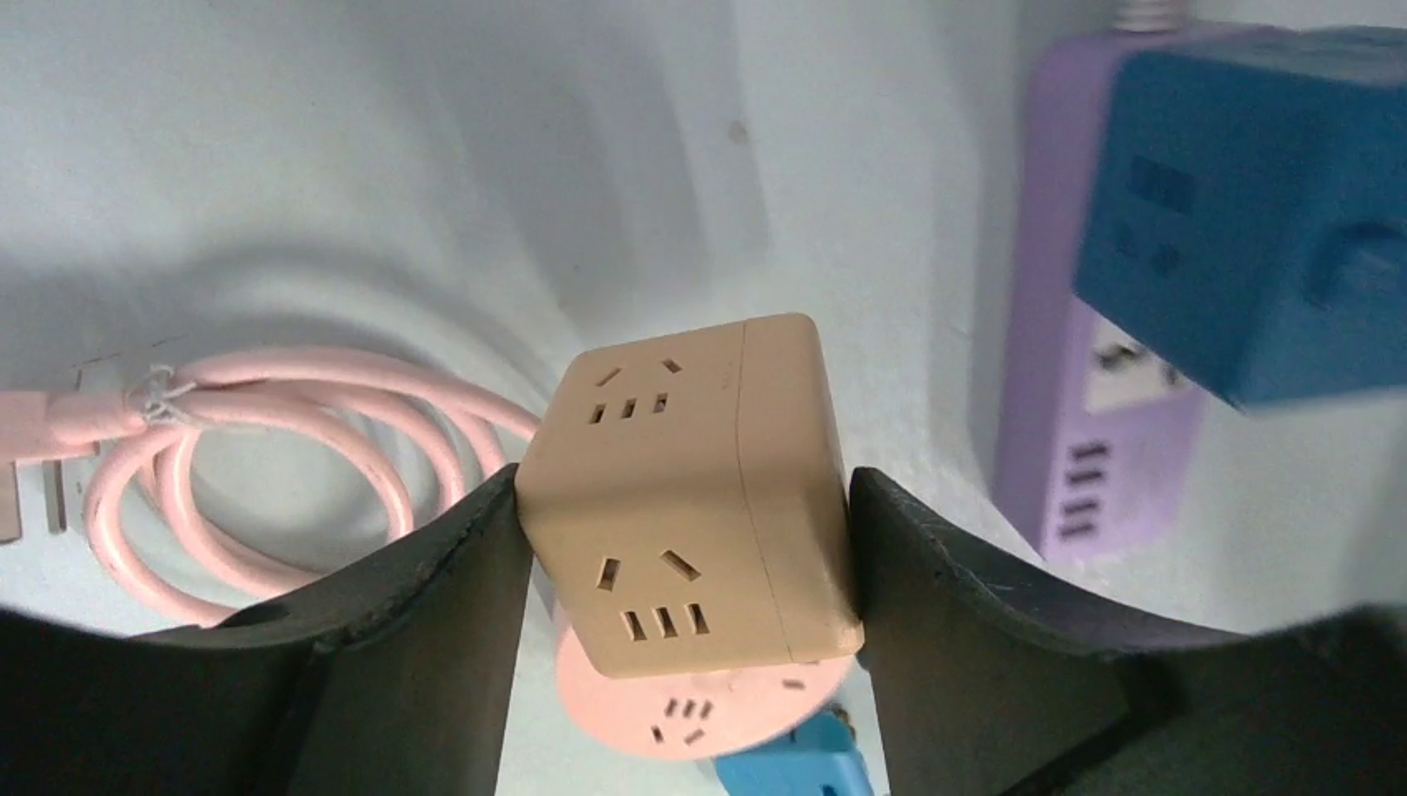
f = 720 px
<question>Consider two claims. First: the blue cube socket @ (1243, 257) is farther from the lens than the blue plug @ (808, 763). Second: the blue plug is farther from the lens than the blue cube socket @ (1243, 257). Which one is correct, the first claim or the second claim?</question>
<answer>the second claim</answer>
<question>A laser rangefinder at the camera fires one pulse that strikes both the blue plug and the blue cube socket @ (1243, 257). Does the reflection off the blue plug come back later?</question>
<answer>yes</answer>
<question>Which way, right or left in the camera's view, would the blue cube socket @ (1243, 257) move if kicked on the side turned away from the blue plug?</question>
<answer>left</answer>
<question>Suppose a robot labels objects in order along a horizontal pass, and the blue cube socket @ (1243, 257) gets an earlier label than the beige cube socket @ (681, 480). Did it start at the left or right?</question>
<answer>right</answer>
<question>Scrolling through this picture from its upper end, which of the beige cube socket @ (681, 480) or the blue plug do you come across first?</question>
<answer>the beige cube socket</answer>
